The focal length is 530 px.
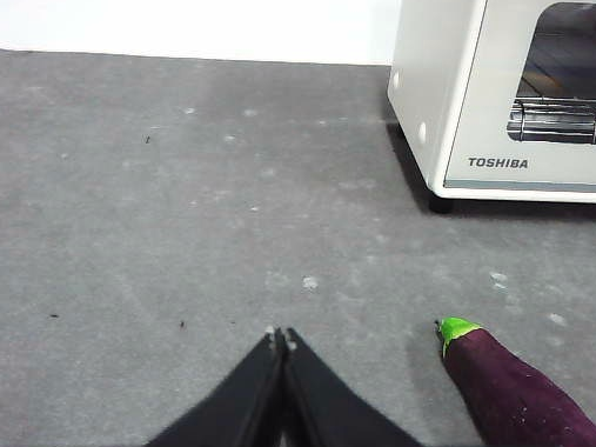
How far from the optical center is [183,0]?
70.5 cm

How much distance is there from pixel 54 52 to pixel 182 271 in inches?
21.24

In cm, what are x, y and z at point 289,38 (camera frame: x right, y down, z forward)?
(-1.1, -25.2, 73.6)

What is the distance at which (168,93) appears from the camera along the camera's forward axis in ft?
2.018

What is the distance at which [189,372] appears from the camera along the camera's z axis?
273 mm

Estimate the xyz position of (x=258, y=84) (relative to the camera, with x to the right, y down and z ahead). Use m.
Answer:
(-0.049, -0.171, 0.659)

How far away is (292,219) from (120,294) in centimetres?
13.9

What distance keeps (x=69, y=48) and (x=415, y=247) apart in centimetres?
58.9

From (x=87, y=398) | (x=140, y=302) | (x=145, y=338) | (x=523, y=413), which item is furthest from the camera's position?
(x=140, y=302)

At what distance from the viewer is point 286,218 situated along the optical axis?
1.320 feet

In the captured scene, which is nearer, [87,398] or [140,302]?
[87,398]

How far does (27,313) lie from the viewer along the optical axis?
0.990 ft

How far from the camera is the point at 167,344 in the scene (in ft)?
0.944

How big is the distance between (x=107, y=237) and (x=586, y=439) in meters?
0.301

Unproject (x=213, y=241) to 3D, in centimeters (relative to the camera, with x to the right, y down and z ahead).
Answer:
(-5.9, 1.3, 37.1)

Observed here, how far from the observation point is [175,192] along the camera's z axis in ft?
1.397

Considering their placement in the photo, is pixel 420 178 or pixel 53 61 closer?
pixel 420 178

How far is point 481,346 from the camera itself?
265 millimetres

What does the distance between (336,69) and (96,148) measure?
0.360 meters

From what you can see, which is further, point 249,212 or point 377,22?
point 377,22

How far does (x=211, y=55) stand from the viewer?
74.4 cm

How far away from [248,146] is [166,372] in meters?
0.280

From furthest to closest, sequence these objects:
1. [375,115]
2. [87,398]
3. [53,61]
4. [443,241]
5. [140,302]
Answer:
[53,61] → [375,115] → [443,241] → [140,302] → [87,398]
